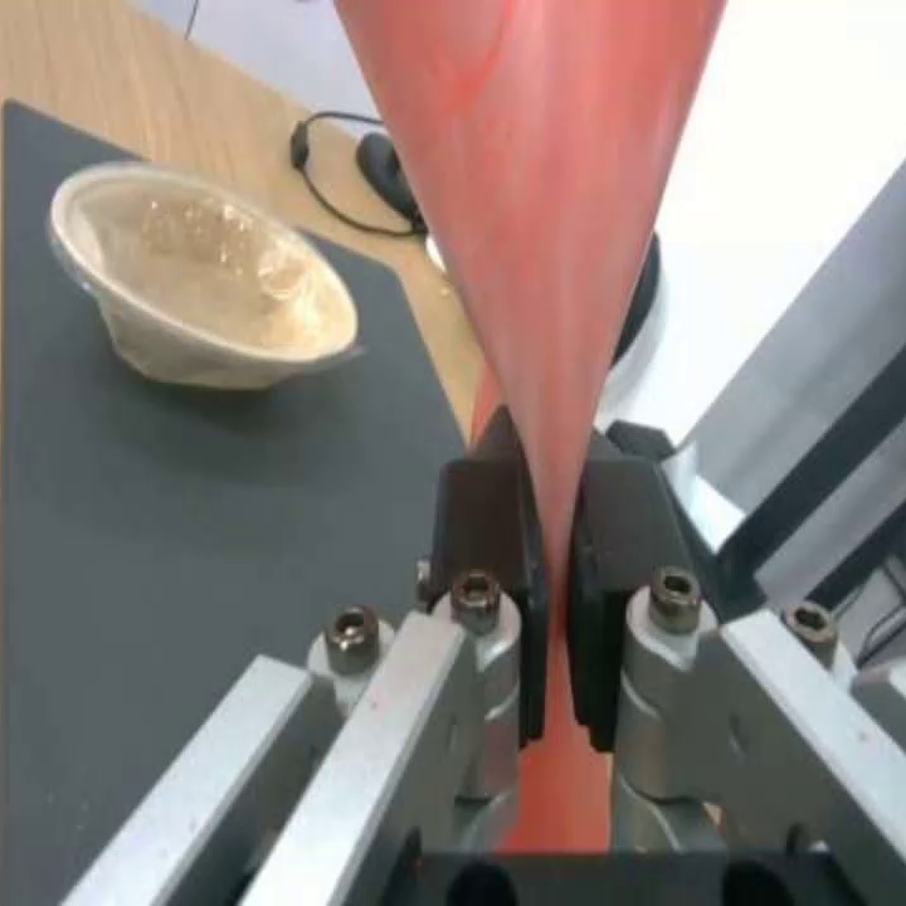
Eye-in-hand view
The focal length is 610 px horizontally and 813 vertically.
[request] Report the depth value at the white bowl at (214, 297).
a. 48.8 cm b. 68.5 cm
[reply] a
